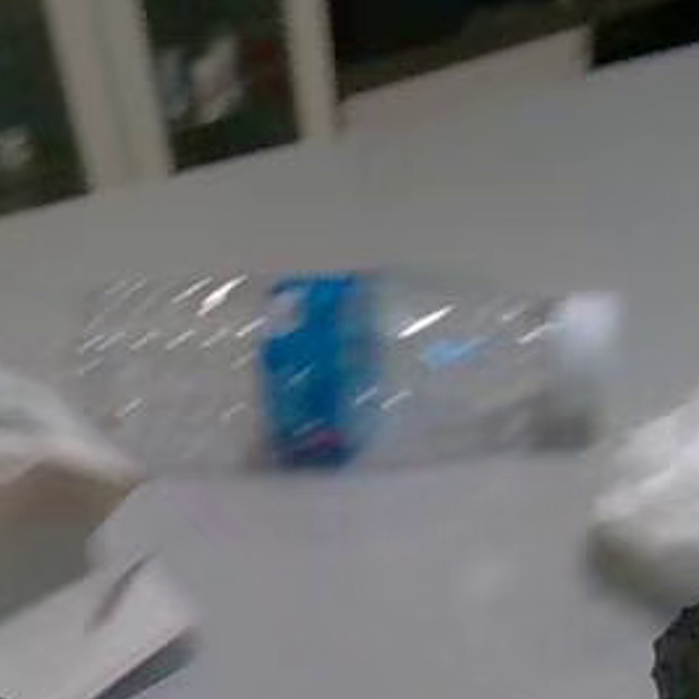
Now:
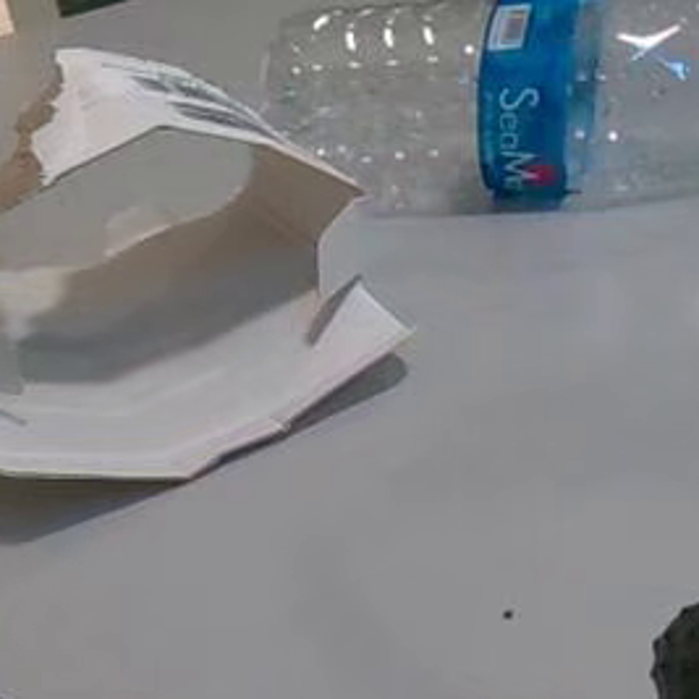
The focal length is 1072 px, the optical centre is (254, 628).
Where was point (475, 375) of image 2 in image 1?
[258, 658]
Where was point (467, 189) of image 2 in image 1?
[259, 452]
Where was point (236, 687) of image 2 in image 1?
out of view
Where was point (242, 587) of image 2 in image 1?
out of view
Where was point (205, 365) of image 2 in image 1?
out of view
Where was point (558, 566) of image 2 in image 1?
out of view
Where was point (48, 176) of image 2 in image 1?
out of view
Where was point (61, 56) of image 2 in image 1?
out of view
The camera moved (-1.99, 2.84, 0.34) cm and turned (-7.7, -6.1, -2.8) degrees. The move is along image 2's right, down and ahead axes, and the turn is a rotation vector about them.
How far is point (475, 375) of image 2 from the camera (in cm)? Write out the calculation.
Same point in image 1: (258, 658)
Lens distortion: small
Without the rotation = (258, 658) rotated by (7.7, 6.1, 2.8) degrees = (375, 516)
Shift in y = 516 - 375 = 141 px
Pixels from centre = 516 - 628 = -112 px
Depth = (focal length · move down - pixels from centre · move ahead) / shift = (1072 · 2.84 - (-112) · 0.34) / 141 = (3044.48 - (-38.08)) / 141 = 3082.56 / 141 = 21.9 cm
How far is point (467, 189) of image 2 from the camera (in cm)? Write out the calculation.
Same point in image 1: (259, 452)
Lens distortion: small
Without the rotation = (259, 452) rotated by (7.7, 6.1, 2.8) degrees = (388, 301)
Shift in y = 301 - 189 = 112 px
Pixels from centre = 301 - 628 = -327 px
Depth = (focal length · move down - pixels from centre · move ahead) / shift = (1072 · 2.84 - (-327) · 0.34) / 112 = (3044.48 - (-111.18)) / 112 = 3155.66 / 112 = 28.2 cm
